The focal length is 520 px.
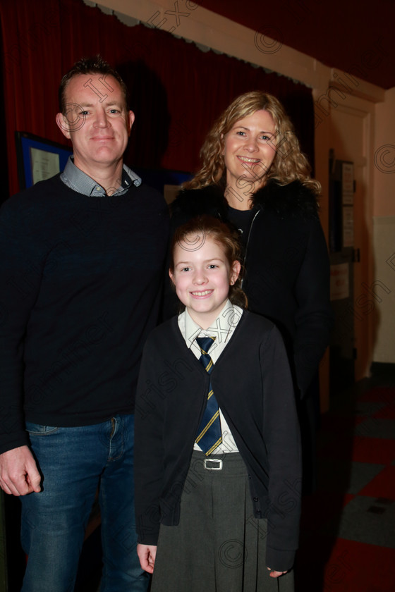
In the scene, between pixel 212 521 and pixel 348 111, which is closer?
pixel 212 521

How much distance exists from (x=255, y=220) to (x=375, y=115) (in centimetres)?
460

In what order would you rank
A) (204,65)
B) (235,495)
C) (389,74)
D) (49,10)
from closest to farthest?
(235,495)
(49,10)
(204,65)
(389,74)

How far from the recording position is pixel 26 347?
1440 mm

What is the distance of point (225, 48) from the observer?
11.2 ft

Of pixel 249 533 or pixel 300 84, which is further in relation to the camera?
pixel 300 84

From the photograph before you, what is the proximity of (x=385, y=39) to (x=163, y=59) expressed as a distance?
204 cm

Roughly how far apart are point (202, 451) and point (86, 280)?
1.77 ft

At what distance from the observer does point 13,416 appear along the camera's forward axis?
1.34m

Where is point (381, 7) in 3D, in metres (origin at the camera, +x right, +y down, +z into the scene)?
(1.22, -1.91, 3.47)

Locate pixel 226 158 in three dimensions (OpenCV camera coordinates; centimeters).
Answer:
(9, -43, 164)

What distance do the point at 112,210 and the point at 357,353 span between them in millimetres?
4404

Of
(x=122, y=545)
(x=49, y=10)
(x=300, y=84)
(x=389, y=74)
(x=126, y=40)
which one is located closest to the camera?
(x=122, y=545)

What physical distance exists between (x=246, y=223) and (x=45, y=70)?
1284mm

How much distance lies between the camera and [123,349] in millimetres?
1482

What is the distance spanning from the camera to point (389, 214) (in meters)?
5.51

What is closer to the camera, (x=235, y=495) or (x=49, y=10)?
(x=235, y=495)

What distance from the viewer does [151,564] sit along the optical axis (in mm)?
1369

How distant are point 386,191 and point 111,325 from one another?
478cm

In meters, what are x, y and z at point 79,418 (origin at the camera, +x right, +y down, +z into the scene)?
(-0.32, 0.33, 1.41)

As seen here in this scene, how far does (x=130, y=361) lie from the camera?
4.91ft

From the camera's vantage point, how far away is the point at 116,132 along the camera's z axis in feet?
4.88

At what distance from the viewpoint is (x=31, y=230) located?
4.49 ft
